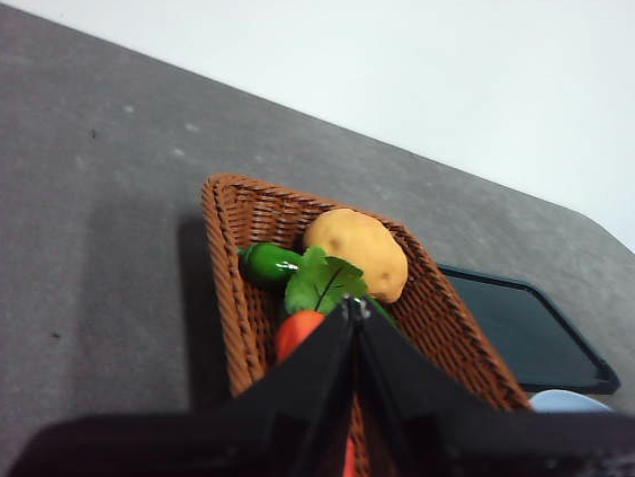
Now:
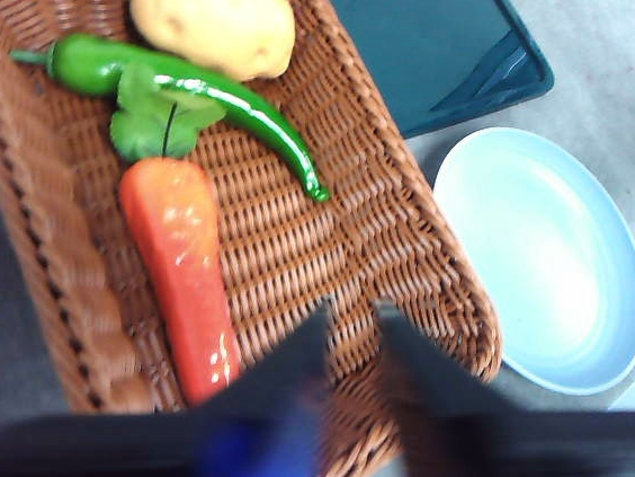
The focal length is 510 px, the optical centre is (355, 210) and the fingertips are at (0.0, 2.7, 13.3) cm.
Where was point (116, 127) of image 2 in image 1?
[288, 290]
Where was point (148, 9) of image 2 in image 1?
[318, 233]
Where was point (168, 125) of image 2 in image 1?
[322, 295]
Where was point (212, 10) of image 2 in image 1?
[360, 239]
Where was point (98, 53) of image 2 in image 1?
[279, 254]
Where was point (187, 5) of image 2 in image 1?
[345, 233]
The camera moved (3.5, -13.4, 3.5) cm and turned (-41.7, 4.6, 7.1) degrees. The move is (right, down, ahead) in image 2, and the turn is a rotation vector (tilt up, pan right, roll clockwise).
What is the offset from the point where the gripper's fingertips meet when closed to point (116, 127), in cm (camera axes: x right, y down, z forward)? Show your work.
Same point in image 1: (288, 290)
Lens distortion: small
Corrected for the turn = (288, 290) rotated by (41.7, -4.6, -7.1) degrees = (214, -106)
Parallax in y = -106 − 127 = -233 px
Pixels from centre = -106 − 210 = -316 px
Depth = (focal length × move down − pixels from centre × move ahead) / parallax = (510 × (-13.4) − (-316) × 3.5) / (-233) = (-6834 − (-1106)) / (-233) = -5728 / (-233) = 24.6 cm
Right of the camera = (x − centre x) × depth / focal length = (116 − 355) × 24.6 / 510 = -11.5 cm
Down from the camera = (y − centre y) × depth / focal length = (127 − 210) × 24.6 / 510 = -4.0 cm
Offset = (right, down, depth) − fingertips = (-11.5, -4.0, 24.6) − (0.0, 2.7, 13.3) = (-11.5, -6.7, 11.3) cm
Is that point where the fingertips would close? no
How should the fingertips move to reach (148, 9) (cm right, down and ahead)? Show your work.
Same point in image 1: (318, 233)
Lens distortion: small
Corrected for the turn = (318, 233) rotated by (41.7, -4.6, -7.1) degrees = (233, -196)
Parallax in y = -196 − 9 = -205 px
Pixels from centre = -196 − 210 = -406 px
Depth = (focal length × move down − pixels from centre × move ahead) / parallax = (510 × (-13.4) − (-406) × 3.5) / (-205) = (-6834 − (-1421)) / (-205) = -5413 / (-205) = 26.4 cm
Right of the camera ≈ -10.6 cm
Down from the camera ≈ -10.3 cm
Offset = (right, down, depth) − fingertips = (-10.6, -10.3, 26.4) − (0.0, 2.7, 13.3) = (-10.6, -13.0, 13.1) cm
Is that point where the fingertips would close? no
